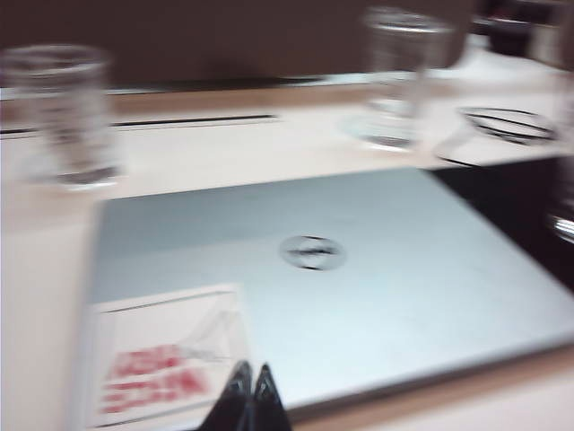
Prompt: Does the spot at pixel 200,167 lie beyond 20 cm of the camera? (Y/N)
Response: Y

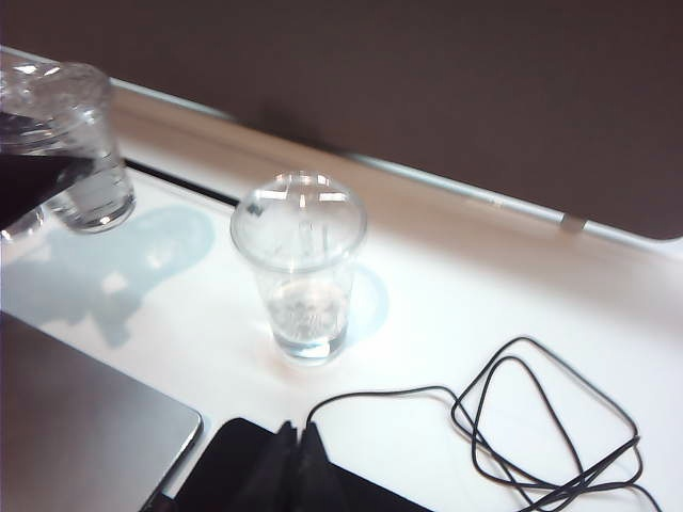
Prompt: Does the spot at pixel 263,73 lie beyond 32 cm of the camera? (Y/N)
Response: Y

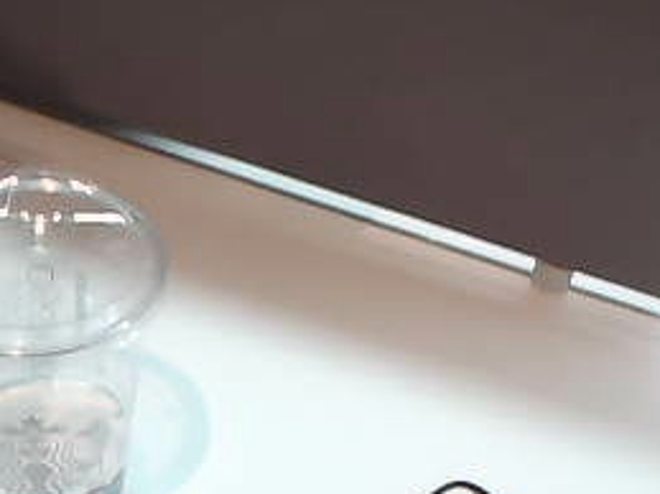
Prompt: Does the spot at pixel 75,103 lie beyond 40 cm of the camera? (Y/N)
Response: Y

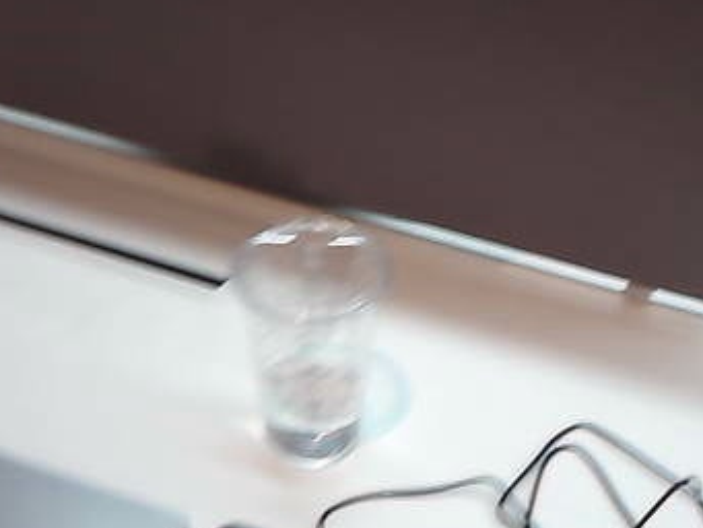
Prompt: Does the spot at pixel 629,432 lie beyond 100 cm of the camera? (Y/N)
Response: N

